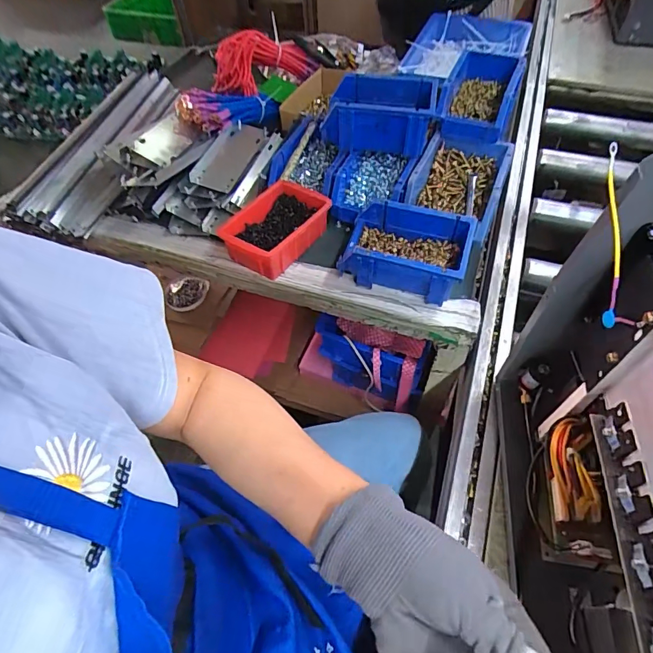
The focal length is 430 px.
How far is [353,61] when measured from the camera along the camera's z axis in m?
0.941

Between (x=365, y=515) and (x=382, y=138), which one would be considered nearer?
(x=365, y=515)

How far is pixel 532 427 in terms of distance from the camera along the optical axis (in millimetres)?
481

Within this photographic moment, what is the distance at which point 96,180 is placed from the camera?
2.185ft

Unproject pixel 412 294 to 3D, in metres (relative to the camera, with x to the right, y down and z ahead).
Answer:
(0.116, -0.043, 0.579)

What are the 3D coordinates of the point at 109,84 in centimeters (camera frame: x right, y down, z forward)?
(-52.8, -59.0, 104.4)

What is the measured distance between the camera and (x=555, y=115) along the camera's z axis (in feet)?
2.929

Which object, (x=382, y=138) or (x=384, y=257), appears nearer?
(x=384, y=257)

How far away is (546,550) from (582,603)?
4.8cm

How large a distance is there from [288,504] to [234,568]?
25.2 centimetres

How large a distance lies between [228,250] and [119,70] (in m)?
0.832

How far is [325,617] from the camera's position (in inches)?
19.32

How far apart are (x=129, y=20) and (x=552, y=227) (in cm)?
249.2

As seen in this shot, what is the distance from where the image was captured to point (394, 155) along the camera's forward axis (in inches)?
26.07

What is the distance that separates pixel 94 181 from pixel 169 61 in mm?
629

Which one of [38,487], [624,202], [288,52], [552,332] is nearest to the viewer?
[38,487]

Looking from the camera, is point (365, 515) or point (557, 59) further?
point (557, 59)

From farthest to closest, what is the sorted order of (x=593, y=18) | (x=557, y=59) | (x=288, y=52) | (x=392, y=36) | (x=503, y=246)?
(x=392, y=36), (x=593, y=18), (x=557, y=59), (x=288, y=52), (x=503, y=246)

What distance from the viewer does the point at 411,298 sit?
0.578 metres

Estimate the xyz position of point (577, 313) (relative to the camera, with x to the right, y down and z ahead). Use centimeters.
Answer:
(24.0, -1.3, 41.1)

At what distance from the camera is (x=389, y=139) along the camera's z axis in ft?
2.157

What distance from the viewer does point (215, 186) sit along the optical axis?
0.656 metres

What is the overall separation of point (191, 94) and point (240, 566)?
0.702 m
